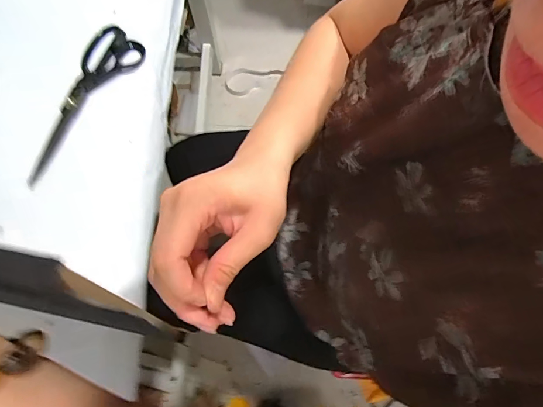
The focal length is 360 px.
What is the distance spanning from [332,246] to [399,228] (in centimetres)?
7.7

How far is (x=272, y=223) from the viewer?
0.236 m

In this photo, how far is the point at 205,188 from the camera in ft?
0.710

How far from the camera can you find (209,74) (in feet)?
4.167

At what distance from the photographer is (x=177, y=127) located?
1265 millimetres

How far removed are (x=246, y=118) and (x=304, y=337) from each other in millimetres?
938

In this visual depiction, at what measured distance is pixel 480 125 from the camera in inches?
6.85

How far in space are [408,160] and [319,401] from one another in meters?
1.009

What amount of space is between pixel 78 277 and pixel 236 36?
116.7 centimetres

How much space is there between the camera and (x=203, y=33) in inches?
51.86

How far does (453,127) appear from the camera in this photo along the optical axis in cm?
18.9

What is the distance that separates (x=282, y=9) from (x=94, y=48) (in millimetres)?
1182

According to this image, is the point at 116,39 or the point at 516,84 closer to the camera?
the point at 516,84

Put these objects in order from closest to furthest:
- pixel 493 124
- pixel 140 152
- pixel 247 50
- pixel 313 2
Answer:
pixel 493 124, pixel 140 152, pixel 247 50, pixel 313 2

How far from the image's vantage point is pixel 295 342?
54.9cm

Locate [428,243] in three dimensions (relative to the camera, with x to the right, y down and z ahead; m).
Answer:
(0.093, 0.024, 0.213)

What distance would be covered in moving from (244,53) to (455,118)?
1.281 metres

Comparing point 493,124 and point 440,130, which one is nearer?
point 493,124

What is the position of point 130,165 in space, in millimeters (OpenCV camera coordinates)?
(-193, -52, 488)

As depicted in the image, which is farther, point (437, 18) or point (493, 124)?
point (437, 18)

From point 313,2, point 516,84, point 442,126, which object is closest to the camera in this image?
point 516,84

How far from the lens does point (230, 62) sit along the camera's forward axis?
132.2 cm

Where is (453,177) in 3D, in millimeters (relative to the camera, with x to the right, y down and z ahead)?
(99, -14, 194)
